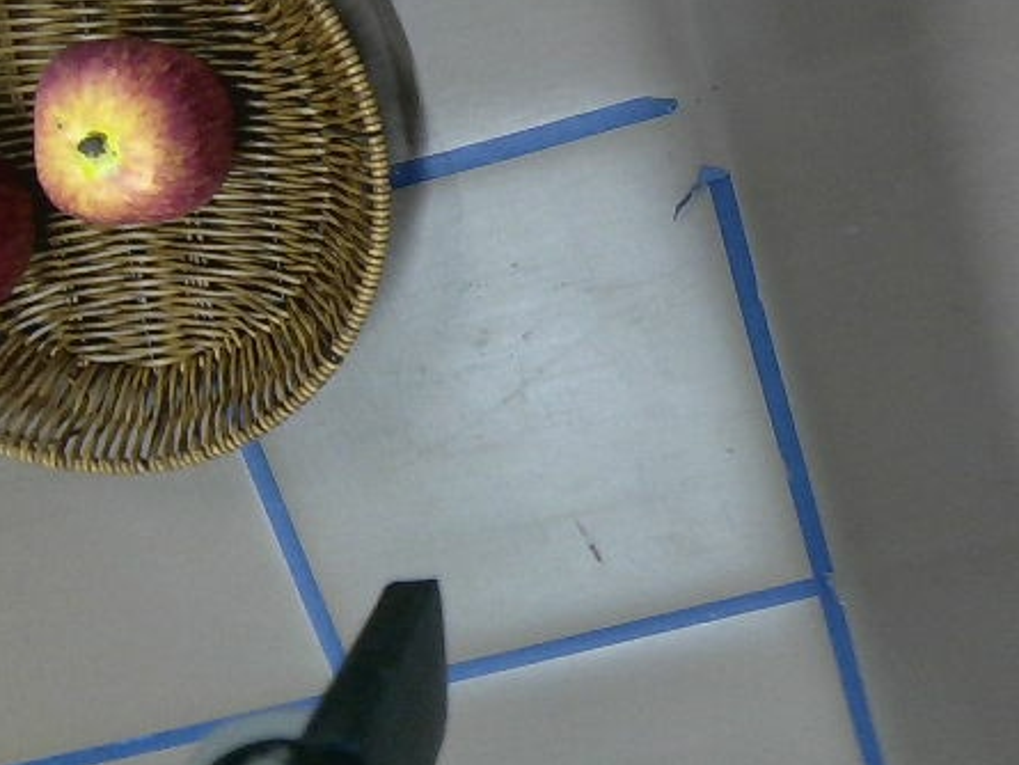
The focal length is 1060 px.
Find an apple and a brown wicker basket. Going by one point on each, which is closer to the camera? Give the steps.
Apple: pixel (131, 117), depth ≈ 37.9 cm
Brown wicker basket: pixel (152, 346), depth ≈ 46.6 cm
Compare the depths: 37.9 < 46.6
Closer: apple
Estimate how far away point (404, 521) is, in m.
0.49
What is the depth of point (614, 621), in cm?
50.5
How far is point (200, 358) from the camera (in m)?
0.47
